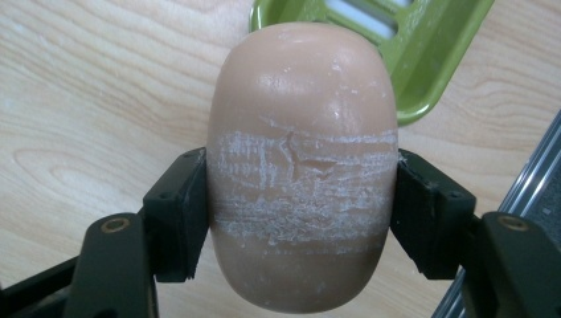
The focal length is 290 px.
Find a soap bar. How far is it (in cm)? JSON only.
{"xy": [303, 172], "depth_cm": 6.6}
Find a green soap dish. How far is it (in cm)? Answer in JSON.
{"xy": [424, 53], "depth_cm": 14.1}
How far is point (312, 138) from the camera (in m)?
0.06
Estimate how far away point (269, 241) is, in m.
0.07
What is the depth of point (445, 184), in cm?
7.0
